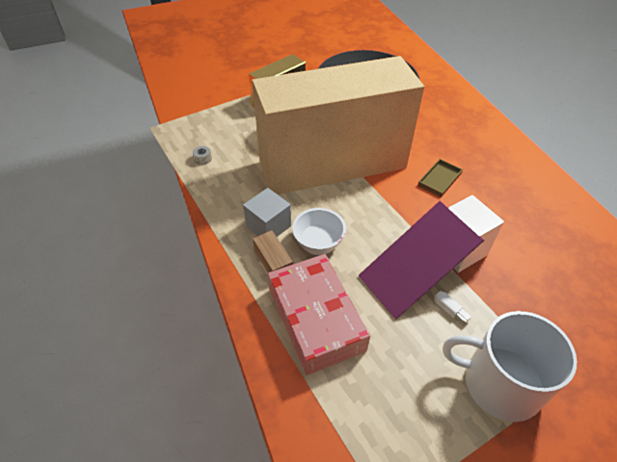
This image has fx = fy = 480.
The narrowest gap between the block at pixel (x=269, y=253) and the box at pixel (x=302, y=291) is 0.4 inches.
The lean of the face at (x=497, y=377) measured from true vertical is 0 degrees.
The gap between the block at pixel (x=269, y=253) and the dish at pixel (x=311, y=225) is 0.8 inches.
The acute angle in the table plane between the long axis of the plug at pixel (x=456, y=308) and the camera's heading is 40 degrees.
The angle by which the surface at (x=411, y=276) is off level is 31 degrees.
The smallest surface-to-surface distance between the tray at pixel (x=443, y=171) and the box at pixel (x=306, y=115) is 1.3 inches.
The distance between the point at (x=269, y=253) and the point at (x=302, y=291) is 3.2 inches.
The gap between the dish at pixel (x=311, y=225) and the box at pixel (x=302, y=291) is 0.6 inches.
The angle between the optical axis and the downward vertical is 40 degrees.
